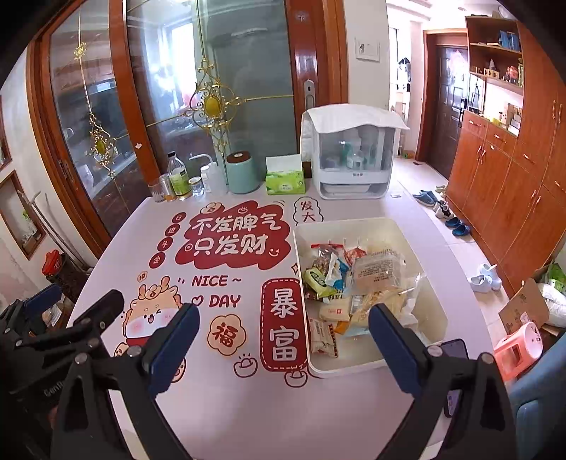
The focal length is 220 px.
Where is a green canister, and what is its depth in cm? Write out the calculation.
Location: (240, 173)
Opposite edges: (227, 176), (257, 168)
Apparent size = √((257 - 227)² + (176 - 168)²) = 31 px
True size ≈ 10.9 cm
Depth = focal length × true size / apparent size = 220 × 10.9 / 31 = 77.4 cm
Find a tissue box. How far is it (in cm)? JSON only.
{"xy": [284, 180], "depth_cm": 70.0}
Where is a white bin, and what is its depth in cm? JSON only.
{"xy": [432, 315], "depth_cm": 31.1}
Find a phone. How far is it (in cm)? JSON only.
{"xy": [454, 350], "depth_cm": 28.7}
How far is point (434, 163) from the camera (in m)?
2.440
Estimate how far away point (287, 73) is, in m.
0.568
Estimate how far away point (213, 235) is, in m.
0.610
